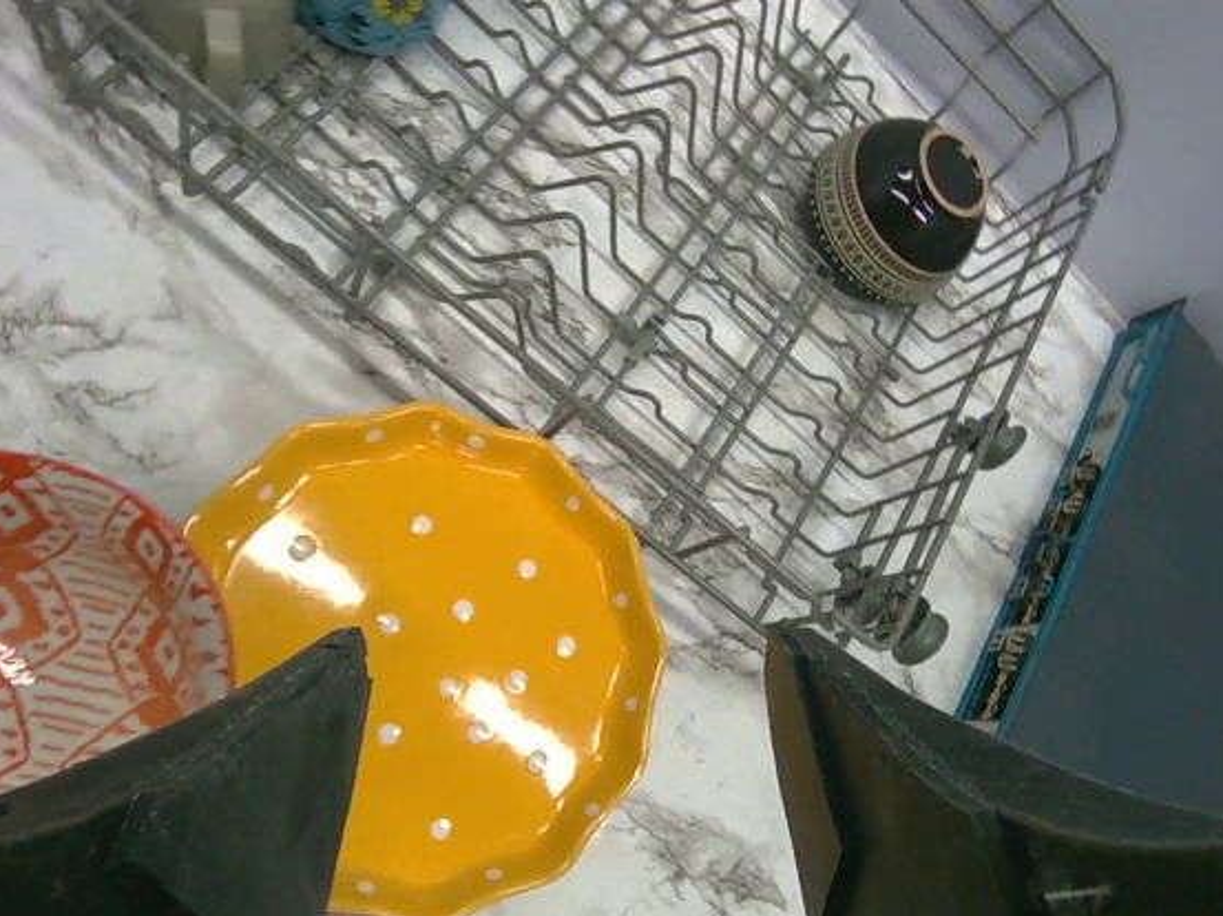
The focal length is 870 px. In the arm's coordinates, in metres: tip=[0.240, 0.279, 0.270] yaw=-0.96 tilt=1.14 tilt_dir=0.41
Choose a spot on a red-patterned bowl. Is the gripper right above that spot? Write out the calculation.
Red-patterned bowl: at (71, 631)
Spot straight below the gripper: (363, 708)
Offset right in the picture ~ -0.092 m
Offset up in the picture ~ 0.012 m
Picture right, in the arm's axes = (cos(yaw), sin(yaw)) = (cos(-0.96), sin(-0.96)) = (0.574, -0.819)
Picture up, in the arm's axes = (-sin(yaw), cos(yaw)) = (0.819, 0.574)
Move = offset right * picture right + offset up * picture up = -0.092 * (0.574, -0.819) + 0.012 * (0.819, 0.574) = (-0.043, 0.082) m
Goal = tip + move = (0.240, 0.279) + (-0.043, 0.082) = (0.197, 0.361) m
Length of the move = sqrt((-0.043)**2 + 0.082**2) = 0.093 m
Lined up (within 0.02 m)? 0.093 >= 0.02, so no
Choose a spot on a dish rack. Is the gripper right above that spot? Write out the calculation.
Dish rack: at (562, 182)
Spot straight below the gripper: (363, 708)
Offset right in the picture ~ 0.084 m
Offset up in the picture ~ 0.268 m
Picture right, in the arm's axes = (cos(yaw), sin(yaw)) = (cos(-0.96), sin(-0.96)) = (0.574, -0.819)
Picture up, in the arm's axes = (-sin(yaw), cos(yaw)) = (0.819, 0.574)
Move = offset right * picture right + offset up * picture up = 0.084 * (0.574, -0.819) + 0.268 * (0.819, 0.574) = (0.268, 0.085) m
Goal = tip + move = (0.240, 0.279) + (0.268, 0.085) = (0.508, 0.364) m
Length of the move = sqrt(0.268**2 + 0.085**2) = 0.281 m
Lined up (within 0.02 m)? 0.281 >= 0.02, so no
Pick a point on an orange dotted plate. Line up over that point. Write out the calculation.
Orange dotted plate: at (430, 529)
Spot straight below the gripper: (363, 708)
Offset right in the picture ~ 0.016 m
Offset up in the picture ~ 0.070 m
Picture right, in the arm's axes = (cos(yaw), sin(yaw)) = (cos(-0.96), sin(-0.96)) = (0.574, -0.819)
Picture up, in the arm's axes = (-sin(yaw), cos(yaw)) = (0.819, 0.574)
Move = offset right * picture right + offset up * picture up = 0.016 * (0.574, -0.819) + 0.070 * (0.819, 0.574) = (0.067, 0.027) m
Goal = tip + move = (0.240, 0.279) + (0.067, 0.027) = (0.307, 0.306) m
Length of the move = sqrt(0.067**2 + 0.027**2) = 0.072 m
Lined up to begin with (within 0.02 m)? 0.072 >= 0.02, so no
